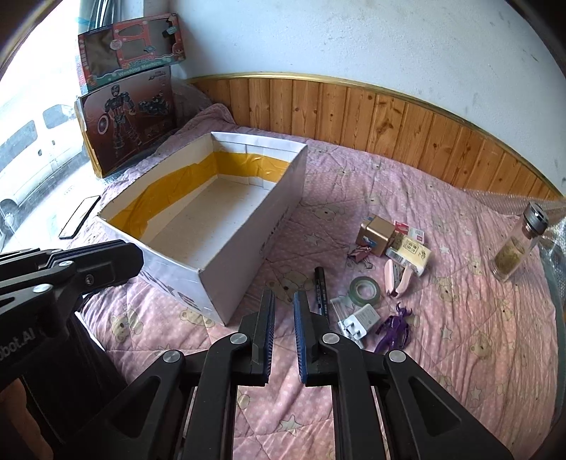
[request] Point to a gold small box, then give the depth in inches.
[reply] (x=377, y=234), 12.8 inches
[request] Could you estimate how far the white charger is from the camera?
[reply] Maybe 9.5 inches.
